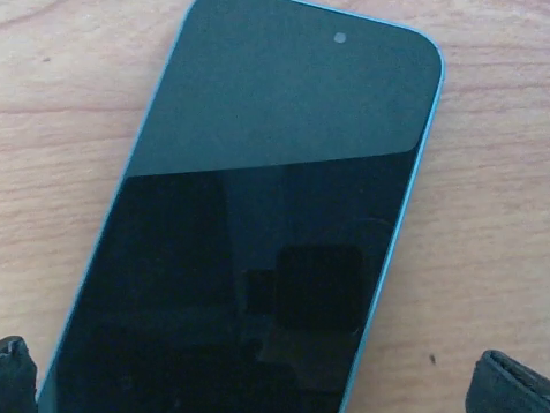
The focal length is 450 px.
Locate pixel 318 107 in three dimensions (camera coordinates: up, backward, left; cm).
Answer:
(2.6, -12.0, -1.1)

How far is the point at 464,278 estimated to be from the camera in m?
0.120

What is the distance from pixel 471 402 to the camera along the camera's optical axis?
0.325 feet

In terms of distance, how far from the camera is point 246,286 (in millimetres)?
112

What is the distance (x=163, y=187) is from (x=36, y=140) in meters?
0.046

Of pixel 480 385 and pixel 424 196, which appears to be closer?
pixel 480 385

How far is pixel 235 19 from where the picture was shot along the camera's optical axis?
4.97 inches

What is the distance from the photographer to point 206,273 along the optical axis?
0.113m

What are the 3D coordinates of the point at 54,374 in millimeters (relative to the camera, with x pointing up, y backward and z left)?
(-42, -109, 55)

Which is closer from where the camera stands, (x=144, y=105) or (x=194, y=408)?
(x=194, y=408)

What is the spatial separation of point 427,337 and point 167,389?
6.7 cm

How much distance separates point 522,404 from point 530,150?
0.073 meters

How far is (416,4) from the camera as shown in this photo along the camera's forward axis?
135 mm

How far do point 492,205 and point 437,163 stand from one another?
0.060 ft

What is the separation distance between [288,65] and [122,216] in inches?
2.37

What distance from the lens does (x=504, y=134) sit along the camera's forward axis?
127 mm

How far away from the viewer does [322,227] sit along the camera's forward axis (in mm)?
115

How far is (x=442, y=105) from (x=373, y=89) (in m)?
0.023

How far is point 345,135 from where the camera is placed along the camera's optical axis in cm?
11.8

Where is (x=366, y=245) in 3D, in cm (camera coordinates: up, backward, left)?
(-1.0, -11.4, -2.2)
